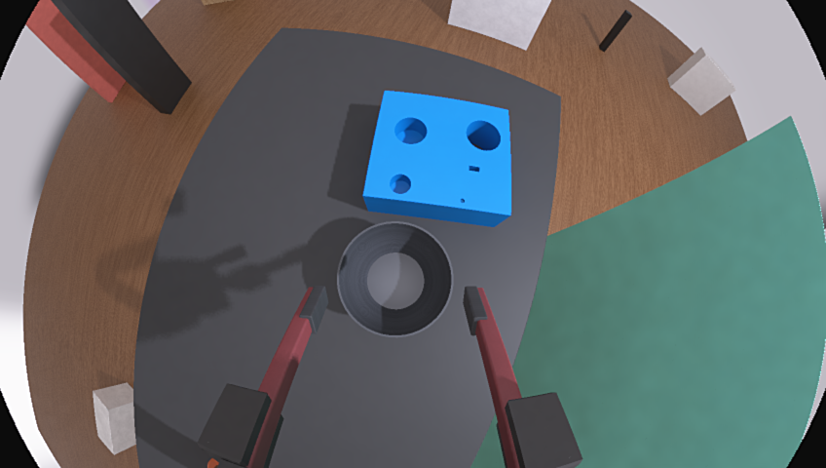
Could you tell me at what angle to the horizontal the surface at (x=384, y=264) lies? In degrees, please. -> 0
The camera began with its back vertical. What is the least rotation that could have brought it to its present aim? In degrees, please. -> 78
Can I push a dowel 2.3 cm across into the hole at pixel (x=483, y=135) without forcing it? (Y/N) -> Y
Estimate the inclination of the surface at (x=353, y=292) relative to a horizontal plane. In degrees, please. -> 67
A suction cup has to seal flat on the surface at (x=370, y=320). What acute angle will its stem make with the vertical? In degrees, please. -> 71
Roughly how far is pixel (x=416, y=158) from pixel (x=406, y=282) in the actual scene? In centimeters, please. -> 12.9
